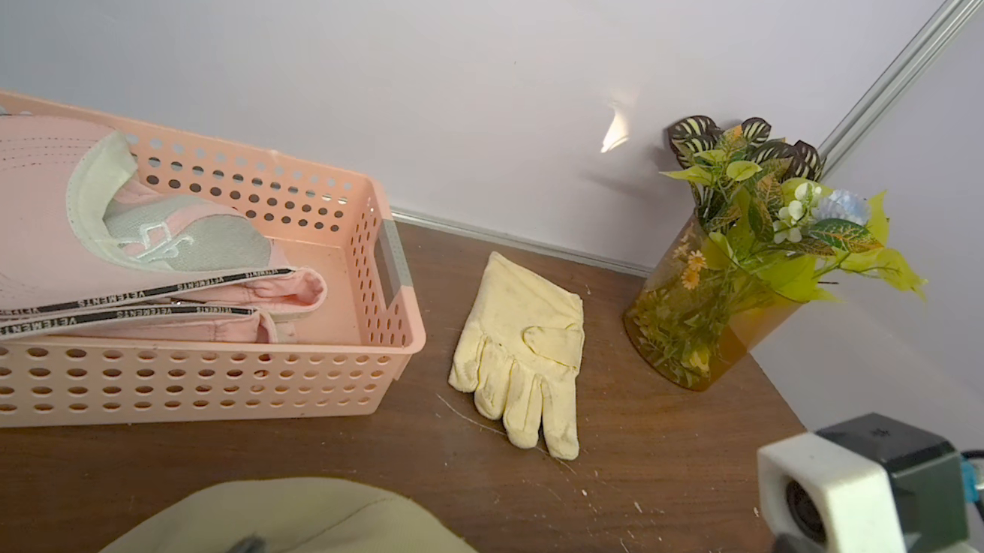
Would a rightward swipe starting at the cream work glove, as seen by the camera, head toward the pink baseball cap located at (24, 223)? Answer: no
Sweeping the gripper from the image's right edge toward its left edge, which object does it meet first, the cream work glove or the pink baseball cap located at (24, 223)? Answer: the cream work glove
If a depth cutoff kept only the closer of the cream work glove and the pink baseball cap located at (24, 223), would the cream work glove be cut out? Answer: yes
